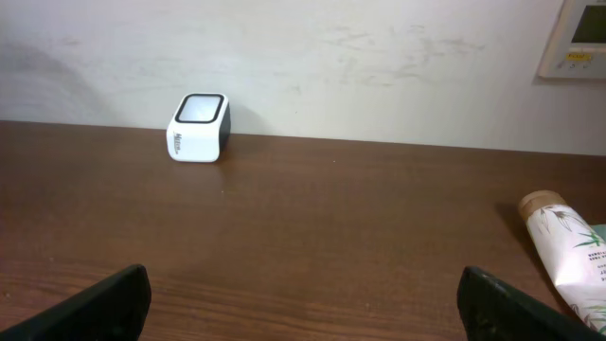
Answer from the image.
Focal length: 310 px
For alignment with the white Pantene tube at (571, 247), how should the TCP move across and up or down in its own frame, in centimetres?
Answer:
Shift 27.3 cm to the right and 12.9 cm down.
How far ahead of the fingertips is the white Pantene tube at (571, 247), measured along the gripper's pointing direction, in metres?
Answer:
0.178 m from the fingertips.
